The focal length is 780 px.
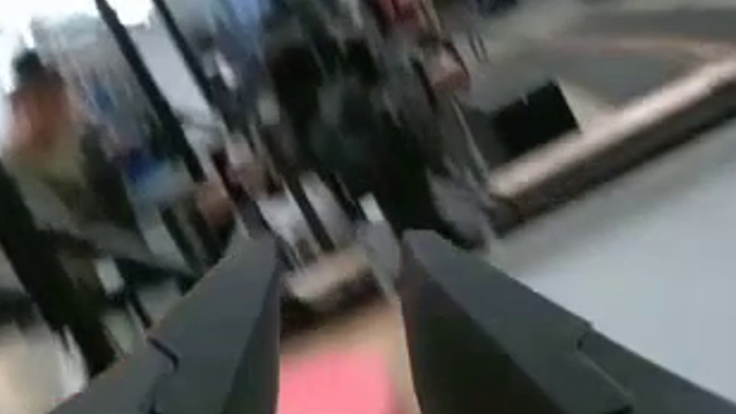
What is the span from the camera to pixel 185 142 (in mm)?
2296

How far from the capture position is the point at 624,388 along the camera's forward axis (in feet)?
0.23

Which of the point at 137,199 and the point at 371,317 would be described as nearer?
the point at 371,317

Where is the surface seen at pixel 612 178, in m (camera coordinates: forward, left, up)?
(0.741, -0.221, 0.028)

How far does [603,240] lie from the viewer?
2.124 feet

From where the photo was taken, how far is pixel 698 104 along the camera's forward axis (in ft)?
2.48

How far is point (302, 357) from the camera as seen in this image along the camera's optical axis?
0.72 meters

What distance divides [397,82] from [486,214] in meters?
0.20

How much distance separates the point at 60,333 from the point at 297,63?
1.244 feet

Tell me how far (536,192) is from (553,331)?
2.323 feet

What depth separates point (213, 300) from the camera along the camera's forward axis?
81 millimetres

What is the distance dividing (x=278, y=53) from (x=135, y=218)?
6.035 ft

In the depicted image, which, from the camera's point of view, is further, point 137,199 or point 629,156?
point 137,199

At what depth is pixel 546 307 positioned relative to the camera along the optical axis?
8.5 centimetres

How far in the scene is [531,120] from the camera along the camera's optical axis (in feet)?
8.00

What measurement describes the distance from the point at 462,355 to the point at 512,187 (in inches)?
28.82

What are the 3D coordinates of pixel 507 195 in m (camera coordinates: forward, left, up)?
(0.789, -0.135, 0.014)

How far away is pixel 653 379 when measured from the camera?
0.07 m

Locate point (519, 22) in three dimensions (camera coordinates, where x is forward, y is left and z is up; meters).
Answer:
(4.638, -0.883, 1.093)

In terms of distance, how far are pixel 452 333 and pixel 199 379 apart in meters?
0.03
